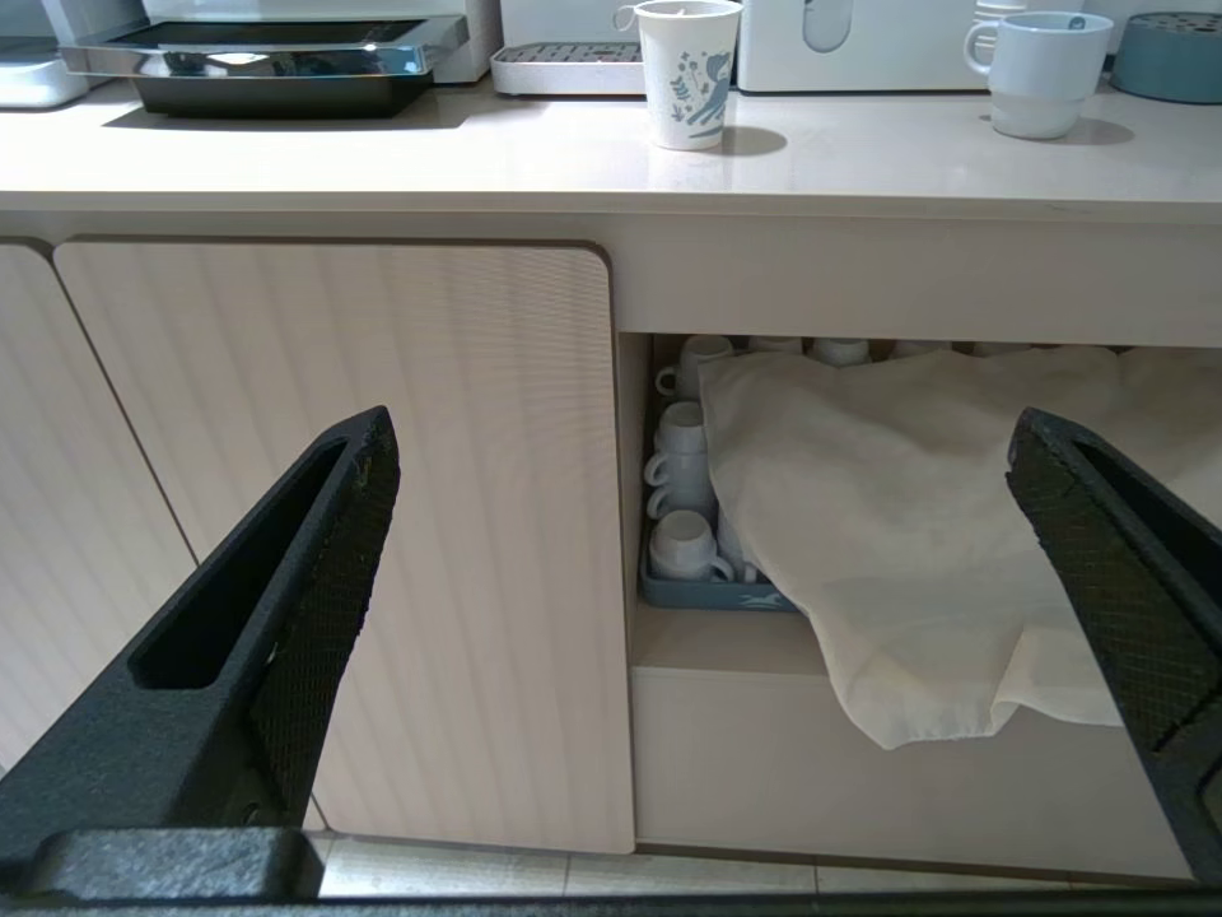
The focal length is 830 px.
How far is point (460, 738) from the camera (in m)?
0.93
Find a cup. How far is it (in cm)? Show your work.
Position in the image: (1046, 65)
Endpoints: (982, 75), (1100, 75)
Apparent span = 1100 - 982 = 118 px
Real span ~ 8.0 cm
Depth = focal length * real span / apparent span = 830 * 8.0 / 118 = 56.3 cm
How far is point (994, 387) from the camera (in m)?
0.85
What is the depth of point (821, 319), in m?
0.59
